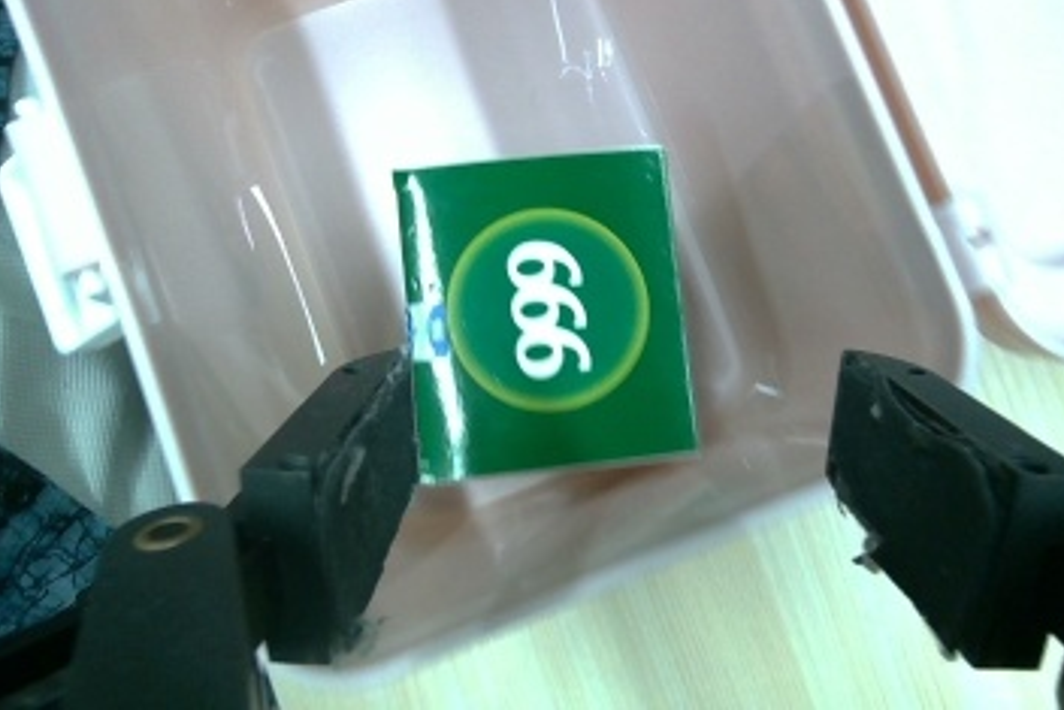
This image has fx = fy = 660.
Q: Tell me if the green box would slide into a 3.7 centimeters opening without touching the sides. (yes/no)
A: no
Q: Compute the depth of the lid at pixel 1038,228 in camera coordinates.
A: Depth: 19.6 centimeters.
